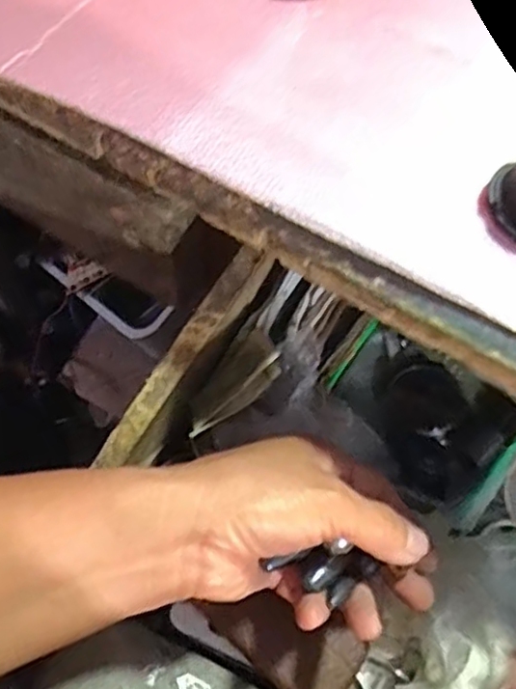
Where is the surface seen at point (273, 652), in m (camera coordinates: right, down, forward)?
(0.008, 0.158, 0.344)

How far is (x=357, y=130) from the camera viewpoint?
271mm

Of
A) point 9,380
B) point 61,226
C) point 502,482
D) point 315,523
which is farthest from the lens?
point 9,380

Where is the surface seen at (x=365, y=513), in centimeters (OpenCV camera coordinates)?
(4.6, 7.3, 28.6)

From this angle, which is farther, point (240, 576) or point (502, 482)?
point (502, 482)

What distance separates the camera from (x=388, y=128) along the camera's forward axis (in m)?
0.273

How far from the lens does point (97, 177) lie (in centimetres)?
36.3

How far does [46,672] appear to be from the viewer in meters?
0.335

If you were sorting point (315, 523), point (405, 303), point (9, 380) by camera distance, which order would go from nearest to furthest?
point (405, 303) < point (315, 523) < point (9, 380)

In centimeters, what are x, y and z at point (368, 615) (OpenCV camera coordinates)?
(4.9, 11.9, 29.5)

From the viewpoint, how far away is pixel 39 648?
27.0 centimetres

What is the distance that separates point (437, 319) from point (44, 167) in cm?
26.9

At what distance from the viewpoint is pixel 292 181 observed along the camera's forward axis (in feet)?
0.834

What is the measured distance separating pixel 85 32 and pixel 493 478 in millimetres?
322

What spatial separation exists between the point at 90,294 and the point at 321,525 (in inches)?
24.04

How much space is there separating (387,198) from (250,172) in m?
0.058

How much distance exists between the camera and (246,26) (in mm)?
290

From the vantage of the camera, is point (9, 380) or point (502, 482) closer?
point (502, 482)

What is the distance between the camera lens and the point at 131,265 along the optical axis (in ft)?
1.430

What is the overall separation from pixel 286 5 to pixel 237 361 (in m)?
0.194

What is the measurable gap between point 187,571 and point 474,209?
0.633 feet

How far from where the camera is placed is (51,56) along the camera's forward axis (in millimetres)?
283

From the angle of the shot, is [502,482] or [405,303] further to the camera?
[502,482]
